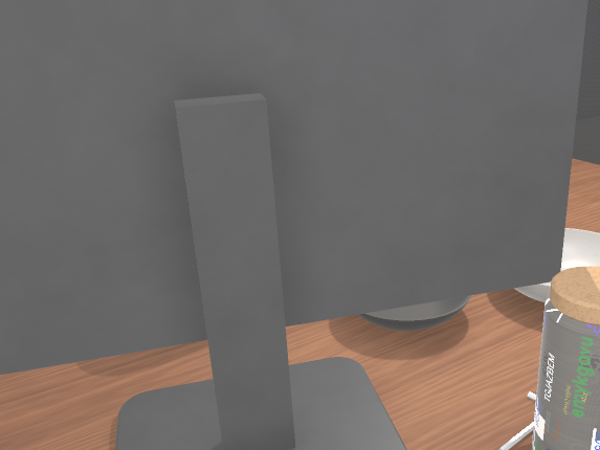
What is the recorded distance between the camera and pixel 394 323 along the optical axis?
0.628 metres

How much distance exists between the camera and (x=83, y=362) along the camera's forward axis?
0.652m

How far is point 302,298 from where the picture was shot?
1.582ft

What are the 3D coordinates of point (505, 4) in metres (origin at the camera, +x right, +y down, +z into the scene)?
(0.141, -0.152, 0.435)

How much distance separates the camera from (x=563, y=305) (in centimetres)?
41.1

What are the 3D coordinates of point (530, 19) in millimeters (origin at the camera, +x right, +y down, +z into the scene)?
(162, -144, 442)

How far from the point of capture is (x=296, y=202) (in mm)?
455

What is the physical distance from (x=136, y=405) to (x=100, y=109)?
0.278 m

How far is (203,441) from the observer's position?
0.512 metres

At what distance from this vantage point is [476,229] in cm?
49.3

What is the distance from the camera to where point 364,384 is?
565 mm

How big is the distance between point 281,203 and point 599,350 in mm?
233

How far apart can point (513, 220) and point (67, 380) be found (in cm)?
43.9

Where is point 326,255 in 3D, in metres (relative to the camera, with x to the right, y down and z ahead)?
(0.020, 0.023, 0.474)

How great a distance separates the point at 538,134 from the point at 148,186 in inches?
11.32

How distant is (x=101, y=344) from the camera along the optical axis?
46.2 cm
